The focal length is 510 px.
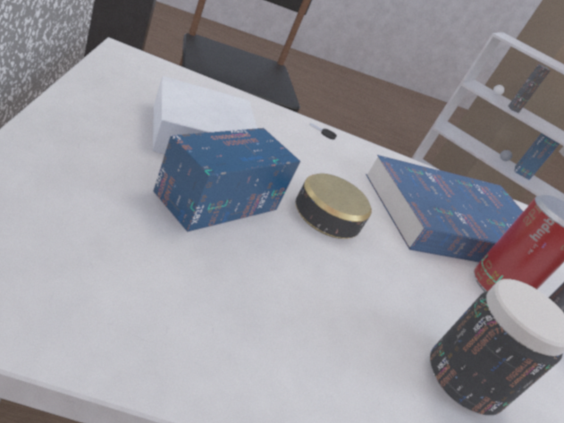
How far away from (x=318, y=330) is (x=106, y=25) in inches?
77.45

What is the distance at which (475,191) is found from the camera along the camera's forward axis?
2.480ft

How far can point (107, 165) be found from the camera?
1.695ft

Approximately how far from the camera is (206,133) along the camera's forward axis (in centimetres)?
50.5

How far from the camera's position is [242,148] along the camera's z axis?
51.0cm

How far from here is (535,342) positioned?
40.0cm

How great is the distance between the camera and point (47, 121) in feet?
1.757

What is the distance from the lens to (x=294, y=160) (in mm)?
534

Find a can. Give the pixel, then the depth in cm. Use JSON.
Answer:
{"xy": [534, 244], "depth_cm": 56.6}

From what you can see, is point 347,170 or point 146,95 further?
point 347,170

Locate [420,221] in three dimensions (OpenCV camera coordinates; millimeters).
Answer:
(164, 12, 616)

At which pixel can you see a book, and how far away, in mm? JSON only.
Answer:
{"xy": [442, 208], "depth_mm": 667}

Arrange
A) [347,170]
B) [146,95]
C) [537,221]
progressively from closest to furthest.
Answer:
[537,221] → [146,95] → [347,170]

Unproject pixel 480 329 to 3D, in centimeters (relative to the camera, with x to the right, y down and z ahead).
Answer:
(16.0, 9.6, 42.5)

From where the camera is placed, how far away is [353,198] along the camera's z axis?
1.952 feet

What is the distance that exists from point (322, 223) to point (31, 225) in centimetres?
29.5

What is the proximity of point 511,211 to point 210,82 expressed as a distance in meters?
0.481

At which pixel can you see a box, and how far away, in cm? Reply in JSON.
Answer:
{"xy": [223, 176], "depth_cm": 46.4}

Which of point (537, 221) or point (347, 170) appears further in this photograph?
point (347, 170)

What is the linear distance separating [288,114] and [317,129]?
0.053 metres
